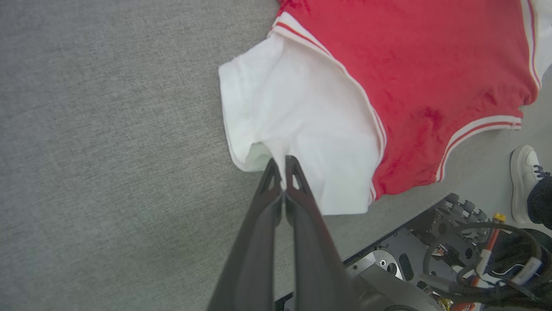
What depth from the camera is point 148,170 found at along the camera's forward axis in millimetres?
128

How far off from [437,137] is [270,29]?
167 millimetres

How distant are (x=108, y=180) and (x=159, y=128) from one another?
4.2cm

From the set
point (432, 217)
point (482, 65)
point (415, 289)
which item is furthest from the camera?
point (432, 217)

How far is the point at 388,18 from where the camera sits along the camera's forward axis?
169 millimetres

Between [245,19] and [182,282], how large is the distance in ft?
0.600

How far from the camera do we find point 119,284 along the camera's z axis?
12.6cm

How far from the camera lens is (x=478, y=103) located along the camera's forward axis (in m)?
0.202

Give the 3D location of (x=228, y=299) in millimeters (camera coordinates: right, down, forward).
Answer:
(-11, 37, 50)

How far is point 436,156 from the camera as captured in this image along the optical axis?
6.93 inches

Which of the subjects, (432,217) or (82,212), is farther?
(432,217)

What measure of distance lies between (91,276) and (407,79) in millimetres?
263

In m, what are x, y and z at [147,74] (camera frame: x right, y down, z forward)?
(-0.078, -0.045, 0.127)

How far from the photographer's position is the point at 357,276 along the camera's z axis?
1.225ft

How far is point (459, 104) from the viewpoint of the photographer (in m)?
0.189

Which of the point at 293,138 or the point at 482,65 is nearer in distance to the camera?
the point at 293,138

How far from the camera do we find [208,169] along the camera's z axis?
0.454 ft

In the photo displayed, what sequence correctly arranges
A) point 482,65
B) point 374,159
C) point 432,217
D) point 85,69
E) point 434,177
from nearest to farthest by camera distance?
point 85,69, point 374,159, point 434,177, point 482,65, point 432,217

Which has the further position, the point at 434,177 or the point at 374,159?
the point at 434,177

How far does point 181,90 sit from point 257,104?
48 millimetres

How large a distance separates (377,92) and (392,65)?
0.093 feet

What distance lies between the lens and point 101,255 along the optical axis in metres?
0.122

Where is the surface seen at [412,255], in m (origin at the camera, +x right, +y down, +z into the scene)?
(0.279, 0.220, 0.417)
